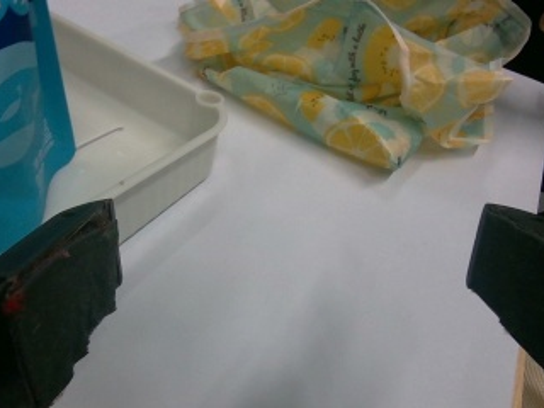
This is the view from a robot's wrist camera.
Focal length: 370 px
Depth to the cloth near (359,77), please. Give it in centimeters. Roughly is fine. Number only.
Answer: 27
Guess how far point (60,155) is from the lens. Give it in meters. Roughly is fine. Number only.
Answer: 0.19
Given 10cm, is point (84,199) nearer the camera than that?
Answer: no
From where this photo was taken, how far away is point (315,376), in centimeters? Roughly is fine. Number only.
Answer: 15
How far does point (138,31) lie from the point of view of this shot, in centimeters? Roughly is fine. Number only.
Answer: 34
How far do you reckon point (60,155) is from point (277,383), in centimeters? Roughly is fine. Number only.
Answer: 16
